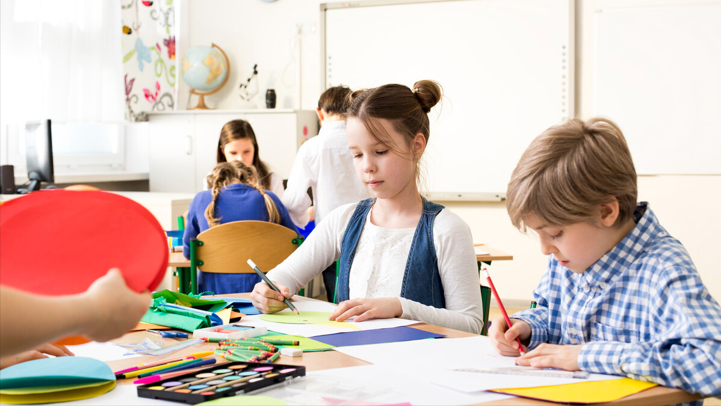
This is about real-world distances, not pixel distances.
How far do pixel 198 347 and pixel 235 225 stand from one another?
1.36m

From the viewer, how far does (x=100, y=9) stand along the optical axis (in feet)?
15.2

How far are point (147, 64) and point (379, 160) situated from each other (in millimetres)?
4115

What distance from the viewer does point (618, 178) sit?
1.05 metres

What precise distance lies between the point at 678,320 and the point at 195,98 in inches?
201

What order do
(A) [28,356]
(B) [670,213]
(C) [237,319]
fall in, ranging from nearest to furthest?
(A) [28,356] → (C) [237,319] → (B) [670,213]

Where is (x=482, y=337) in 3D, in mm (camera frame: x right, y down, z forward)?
(230, 254, 1239)

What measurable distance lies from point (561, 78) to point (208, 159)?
269 centimetres

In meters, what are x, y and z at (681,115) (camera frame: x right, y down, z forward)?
(2.15, -0.58, 4.40)

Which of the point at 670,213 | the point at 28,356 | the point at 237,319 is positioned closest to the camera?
the point at 28,356

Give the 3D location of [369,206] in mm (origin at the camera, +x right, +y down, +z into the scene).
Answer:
(23, 10, 1731)

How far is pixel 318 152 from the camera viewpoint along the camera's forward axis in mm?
3135

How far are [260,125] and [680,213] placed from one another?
120 inches

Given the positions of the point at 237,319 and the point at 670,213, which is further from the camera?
the point at 670,213

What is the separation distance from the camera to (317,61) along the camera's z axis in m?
5.16

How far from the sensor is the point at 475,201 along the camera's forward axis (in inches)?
190

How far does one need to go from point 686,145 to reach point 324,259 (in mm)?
3563

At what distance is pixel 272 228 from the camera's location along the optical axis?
8.32 feet

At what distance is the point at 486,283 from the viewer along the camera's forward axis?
16.0 feet

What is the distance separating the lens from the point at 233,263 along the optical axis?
8.27ft

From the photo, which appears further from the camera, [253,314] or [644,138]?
[644,138]

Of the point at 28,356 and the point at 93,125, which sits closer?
the point at 28,356

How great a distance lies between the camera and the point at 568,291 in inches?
47.2
